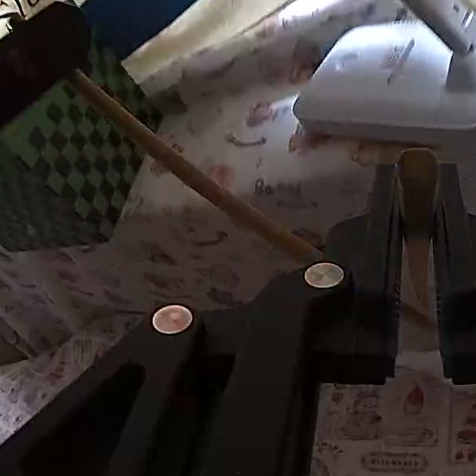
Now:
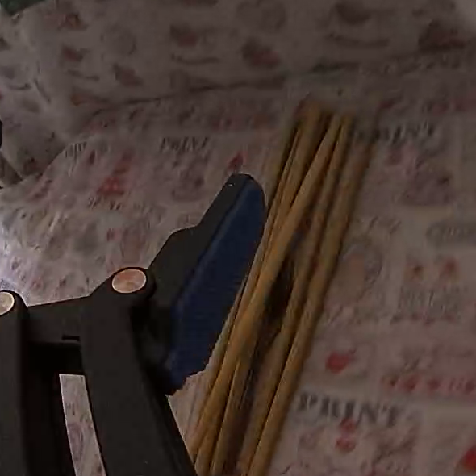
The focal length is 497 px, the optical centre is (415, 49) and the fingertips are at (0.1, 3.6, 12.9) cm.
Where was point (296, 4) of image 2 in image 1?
[244, 271]
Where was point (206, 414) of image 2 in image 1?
out of view
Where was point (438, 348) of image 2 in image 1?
out of view
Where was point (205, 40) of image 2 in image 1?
[176, 285]
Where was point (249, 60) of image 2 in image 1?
[216, 299]
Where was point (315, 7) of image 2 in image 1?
[260, 274]
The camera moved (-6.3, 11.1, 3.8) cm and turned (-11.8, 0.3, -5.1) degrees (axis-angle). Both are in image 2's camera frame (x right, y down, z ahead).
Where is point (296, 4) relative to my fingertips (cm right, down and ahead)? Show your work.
Match in image 1: (244, 271)
Lens distortion: too large to triangulate
Depth by eye ≈ 31.2 cm
Right of the camera = (x - centre x) × depth / focal length = (296 - 415) × 31.2 / 497 = -7.5 cm
Down from the camera = (y - centre y) × depth / focal length = (4 - 49) × 31.2 / 497 = -2.8 cm
Offset = (right, down, depth) - fingertips = (-7.5, -2.8, 31.2) - (0.1, 3.6, 12.9) = (-7.6, -6.4, 18.3) cm
Between the fingers? no
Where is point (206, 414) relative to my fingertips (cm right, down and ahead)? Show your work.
Match in image 1: out of view, so can't triangulate
Depth by eye ≈ 18.7 cm
Right of the camera ≈ -10.7 cm
Down from the camera ≈ 18.8 cm
Offset = (right, down, depth) - fingertips = (-10.7, 18.8, 18.7) - (0.1, 3.6, 12.9) = (-10.8, 15.2, 5.8) cm
Between the fingers? no
